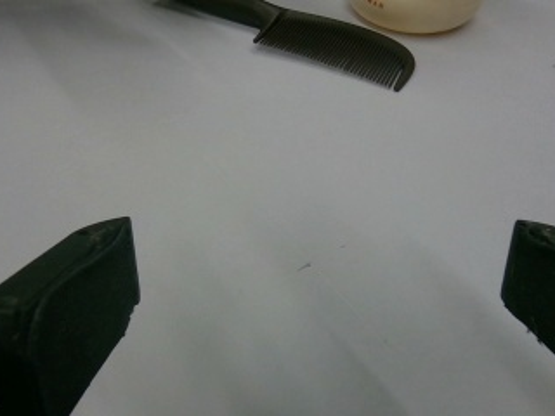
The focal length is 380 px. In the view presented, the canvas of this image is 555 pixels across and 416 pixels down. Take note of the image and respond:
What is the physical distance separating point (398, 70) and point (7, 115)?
239 millimetres

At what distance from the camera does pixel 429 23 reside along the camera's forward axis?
26.3 cm

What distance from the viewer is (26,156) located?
198 millimetres

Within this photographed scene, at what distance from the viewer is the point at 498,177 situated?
7.29 inches

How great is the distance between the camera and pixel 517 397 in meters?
0.123

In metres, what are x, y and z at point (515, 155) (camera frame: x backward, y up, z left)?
(-0.196, 0.028, -0.127)

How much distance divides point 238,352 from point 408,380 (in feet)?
0.195

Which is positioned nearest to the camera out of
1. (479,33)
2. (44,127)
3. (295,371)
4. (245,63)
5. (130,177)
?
(295,371)

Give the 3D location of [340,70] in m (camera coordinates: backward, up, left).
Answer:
(-0.247, 0.091, -0.042)

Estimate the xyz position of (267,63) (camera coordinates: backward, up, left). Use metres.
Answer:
(-0.253, 0.097, 0.006)

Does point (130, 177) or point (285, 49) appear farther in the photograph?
point (285, 49)

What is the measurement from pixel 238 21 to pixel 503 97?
0.641 feet

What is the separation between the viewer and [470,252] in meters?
0.159

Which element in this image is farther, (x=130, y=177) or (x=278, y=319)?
(x=130, y=177)

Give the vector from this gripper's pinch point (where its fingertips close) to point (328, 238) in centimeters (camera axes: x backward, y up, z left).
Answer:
(-5.2, -0.7, -1.1)

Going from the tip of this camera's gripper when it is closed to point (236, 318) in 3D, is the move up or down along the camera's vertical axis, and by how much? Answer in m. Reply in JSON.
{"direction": "down", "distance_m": 0.035}

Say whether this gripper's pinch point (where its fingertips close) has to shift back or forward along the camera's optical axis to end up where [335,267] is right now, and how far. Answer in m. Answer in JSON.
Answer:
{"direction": "forward", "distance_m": 0.043}

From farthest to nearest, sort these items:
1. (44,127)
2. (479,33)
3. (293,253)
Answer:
(479,33), (44,127), (293,253)

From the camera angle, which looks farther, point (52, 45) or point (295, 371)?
point (52, 45)

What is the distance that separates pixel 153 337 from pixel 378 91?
187 millimetres

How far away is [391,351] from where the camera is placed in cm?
13.3

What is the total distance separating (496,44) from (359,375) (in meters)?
0.259

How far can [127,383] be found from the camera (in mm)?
128

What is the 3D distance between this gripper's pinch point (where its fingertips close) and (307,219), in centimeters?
5.9

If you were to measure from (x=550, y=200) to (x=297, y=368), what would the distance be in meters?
0.145

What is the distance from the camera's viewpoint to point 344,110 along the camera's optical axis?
0.220 meters

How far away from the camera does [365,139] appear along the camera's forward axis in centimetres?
20.4
